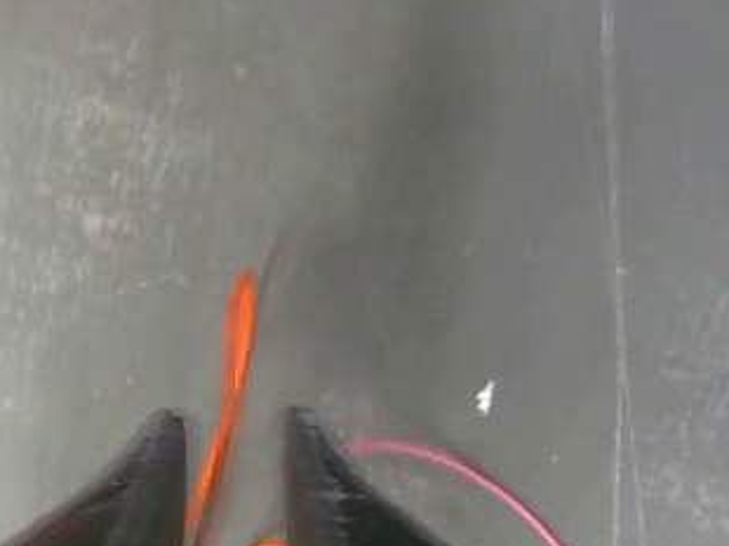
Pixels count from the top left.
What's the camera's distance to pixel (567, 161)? 16.8 cm
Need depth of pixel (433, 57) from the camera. 16.9 cm
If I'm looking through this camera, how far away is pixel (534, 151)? 16.9 cm
